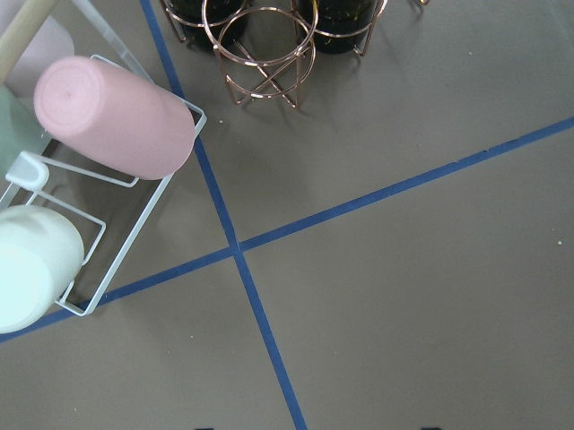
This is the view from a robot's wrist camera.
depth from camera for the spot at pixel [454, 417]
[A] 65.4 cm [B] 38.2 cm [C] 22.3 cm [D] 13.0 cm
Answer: [B] 38.2 cm
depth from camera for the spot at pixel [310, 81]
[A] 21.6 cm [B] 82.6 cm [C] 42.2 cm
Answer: [C] 42.2 cm
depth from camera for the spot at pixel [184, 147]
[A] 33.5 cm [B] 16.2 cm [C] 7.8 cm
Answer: [A] 33.5 cm
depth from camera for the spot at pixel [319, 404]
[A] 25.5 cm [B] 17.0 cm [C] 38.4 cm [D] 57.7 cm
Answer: [C] 38.4 cm
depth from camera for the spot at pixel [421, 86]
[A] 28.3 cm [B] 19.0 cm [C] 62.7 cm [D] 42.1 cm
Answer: [D] 42.1 cm
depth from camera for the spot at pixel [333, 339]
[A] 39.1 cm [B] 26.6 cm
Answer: [A] 39.1 cm
